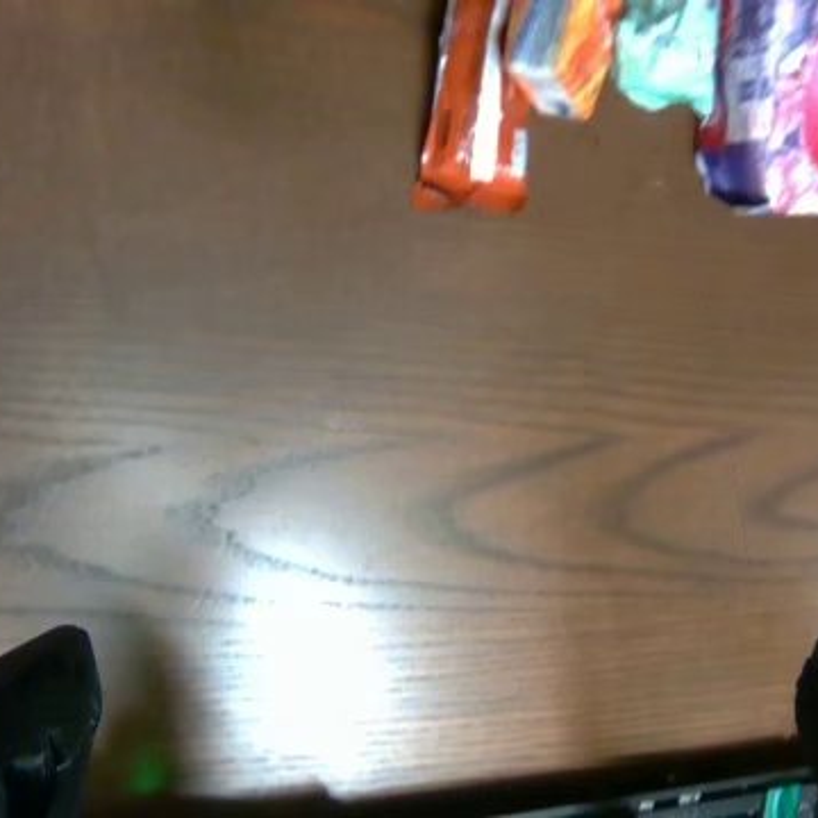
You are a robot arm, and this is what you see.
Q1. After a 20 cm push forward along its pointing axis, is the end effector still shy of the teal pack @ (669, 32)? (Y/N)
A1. Y

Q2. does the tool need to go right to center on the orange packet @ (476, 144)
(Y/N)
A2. Y

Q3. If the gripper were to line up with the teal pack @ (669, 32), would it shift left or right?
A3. I'd say right.

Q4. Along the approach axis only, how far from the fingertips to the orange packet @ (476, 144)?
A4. About 257 mm.

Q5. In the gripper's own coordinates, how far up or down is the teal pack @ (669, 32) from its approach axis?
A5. The TCP, moving up or down in the gripper frame to center on the teal pack @ (669, 32), needs to go 79 mm up.

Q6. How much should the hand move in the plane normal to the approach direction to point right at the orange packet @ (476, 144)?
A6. Move the gripper 14 mm right and 37 mm up.

